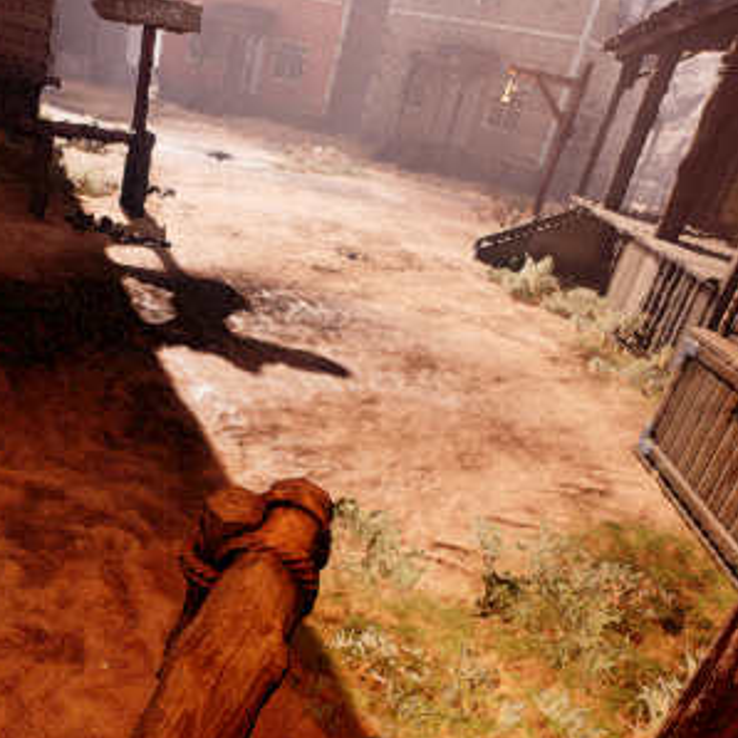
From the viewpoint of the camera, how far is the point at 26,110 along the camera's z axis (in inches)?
511

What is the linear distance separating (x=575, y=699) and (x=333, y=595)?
0.94 m

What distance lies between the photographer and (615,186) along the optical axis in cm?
1426

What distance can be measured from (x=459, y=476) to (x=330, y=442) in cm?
74

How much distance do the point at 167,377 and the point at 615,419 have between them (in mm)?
3534

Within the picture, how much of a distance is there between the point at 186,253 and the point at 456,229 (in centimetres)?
884

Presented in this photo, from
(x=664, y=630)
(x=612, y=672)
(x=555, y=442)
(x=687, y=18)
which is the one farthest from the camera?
(x=687, y=18)

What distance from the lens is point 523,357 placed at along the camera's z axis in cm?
750

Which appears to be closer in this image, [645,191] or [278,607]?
[278,607]

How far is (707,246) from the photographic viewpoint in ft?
37.1

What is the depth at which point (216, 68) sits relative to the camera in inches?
1409

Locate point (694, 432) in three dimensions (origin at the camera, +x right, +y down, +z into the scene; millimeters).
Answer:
(1895, 420, 5000)

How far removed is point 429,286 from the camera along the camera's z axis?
31.9ft

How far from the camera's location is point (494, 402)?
19.6ft

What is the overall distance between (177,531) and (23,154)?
9.75 meters

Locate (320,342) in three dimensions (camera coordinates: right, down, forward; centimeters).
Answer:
(-40, -17, 629)

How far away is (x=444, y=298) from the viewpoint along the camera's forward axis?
365 inches

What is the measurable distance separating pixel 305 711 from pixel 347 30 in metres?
35.4

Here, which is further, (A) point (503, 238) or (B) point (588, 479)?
(A) point (503, 238)

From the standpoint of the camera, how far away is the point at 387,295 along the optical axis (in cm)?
861

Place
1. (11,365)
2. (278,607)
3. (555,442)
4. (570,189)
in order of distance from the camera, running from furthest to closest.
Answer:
(570,189) → (555,442) → (11,365) → (278,607)

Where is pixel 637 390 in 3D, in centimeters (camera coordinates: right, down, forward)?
(228, 25, 732)

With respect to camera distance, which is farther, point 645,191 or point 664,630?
point 645,191
